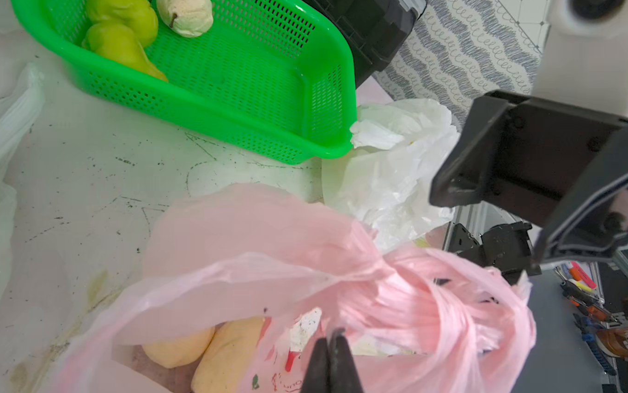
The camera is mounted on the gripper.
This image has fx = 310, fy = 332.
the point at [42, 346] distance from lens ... 277 millimetres
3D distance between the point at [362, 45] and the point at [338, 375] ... 528 millimetres
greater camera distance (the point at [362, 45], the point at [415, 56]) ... the point at [415, 56]
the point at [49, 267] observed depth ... 297 millimetres
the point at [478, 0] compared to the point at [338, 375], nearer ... the point at [338, 375]
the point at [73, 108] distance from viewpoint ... 355 millimetres
